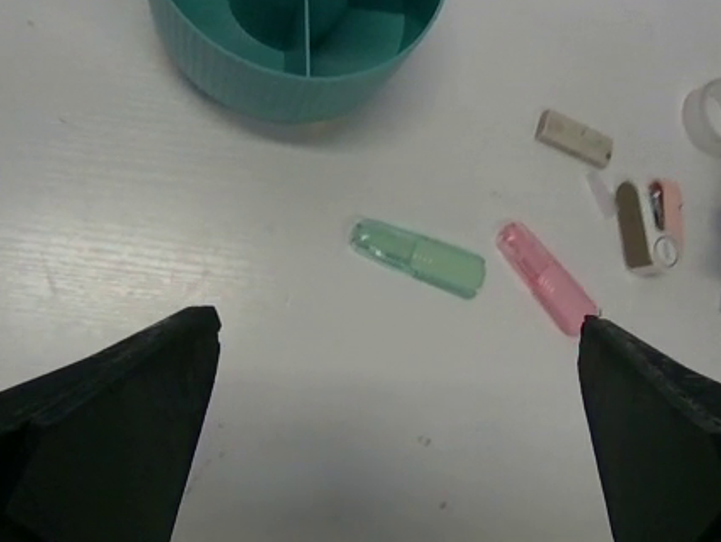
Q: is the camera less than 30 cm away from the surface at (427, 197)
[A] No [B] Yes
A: A
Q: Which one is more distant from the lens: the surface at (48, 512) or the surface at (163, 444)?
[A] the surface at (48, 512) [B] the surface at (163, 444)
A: B
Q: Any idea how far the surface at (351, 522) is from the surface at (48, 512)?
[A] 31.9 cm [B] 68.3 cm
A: A
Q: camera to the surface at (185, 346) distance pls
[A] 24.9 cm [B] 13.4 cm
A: B
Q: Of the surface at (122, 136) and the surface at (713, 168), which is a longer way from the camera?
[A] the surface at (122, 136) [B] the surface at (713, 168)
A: B
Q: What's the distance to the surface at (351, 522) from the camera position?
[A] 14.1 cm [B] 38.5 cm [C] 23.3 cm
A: B
